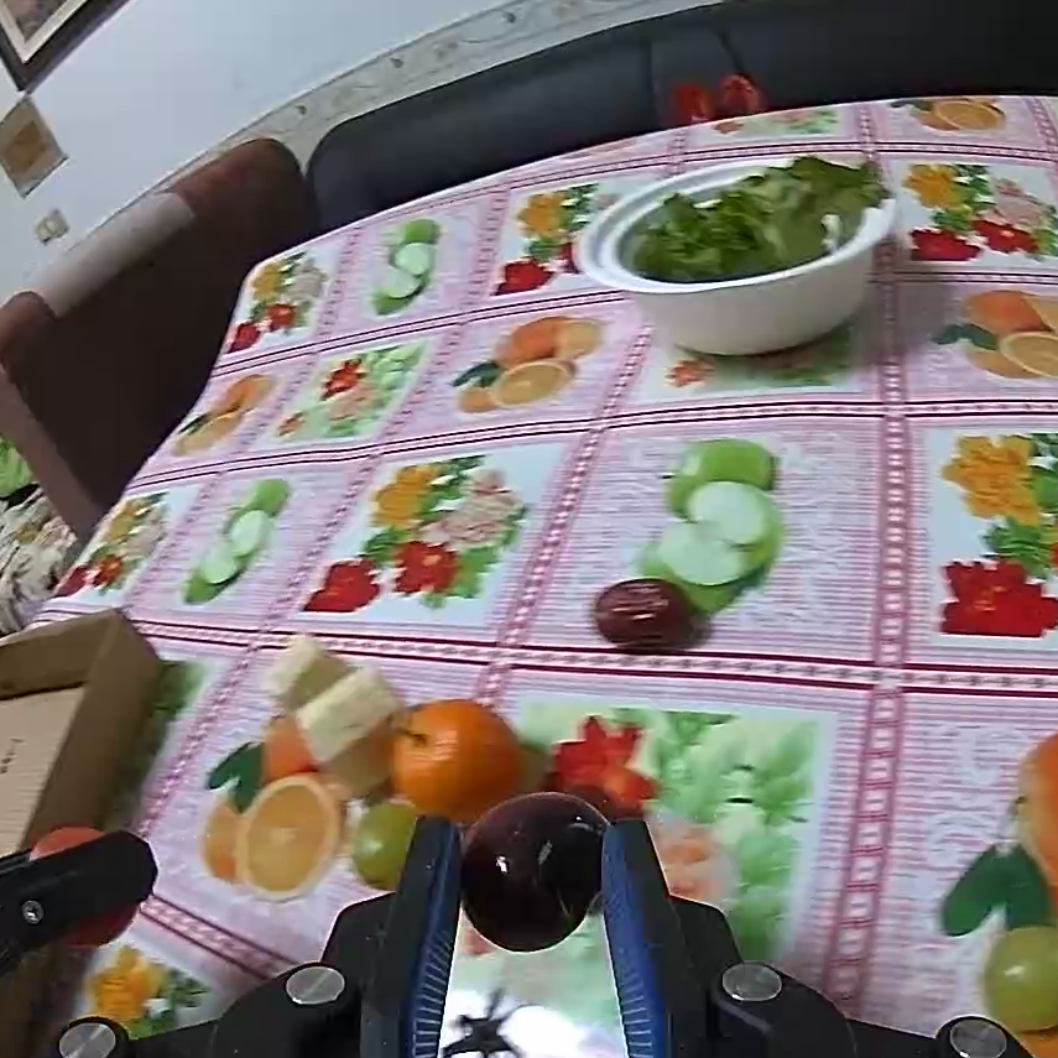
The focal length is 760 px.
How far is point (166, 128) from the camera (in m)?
1.60
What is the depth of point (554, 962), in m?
0.18
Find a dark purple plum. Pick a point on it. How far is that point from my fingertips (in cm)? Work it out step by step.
Where the fingertips would meet: pixel (531, 854), depth: about 12.9 cm
Dark purple plum: pixel (533, 873), depth: about 11.9 cm
Ahead = object depth - fingertip depth = 11.9 - 12.9 = -1.0 cm
Right of the fingertips: about 0.0 cm
Down from the fingertips: about 0.0 cm
Distance = sqrt(ahead^2 + right^2 + down^2) = sqrt((-1.0)^2 + 0.0^2 + 0.0^2) = 1.0 cm
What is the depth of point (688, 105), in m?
1.03
